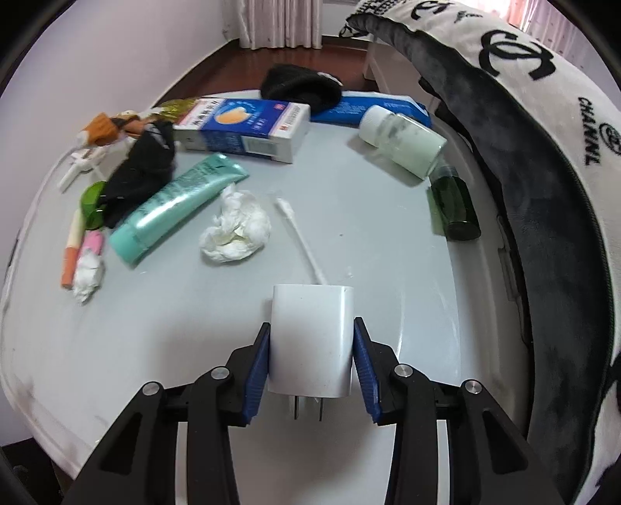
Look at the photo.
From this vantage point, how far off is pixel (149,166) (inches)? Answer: Approximately 5.4 in
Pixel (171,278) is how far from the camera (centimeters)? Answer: Approximately 14.2 cm
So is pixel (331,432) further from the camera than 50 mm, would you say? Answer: Yep
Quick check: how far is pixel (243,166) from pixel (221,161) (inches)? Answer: Approximately 0.8 in
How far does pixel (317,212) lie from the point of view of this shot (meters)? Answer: Approximately 0.165 m
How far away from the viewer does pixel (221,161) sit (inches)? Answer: Approximately 6.5 in
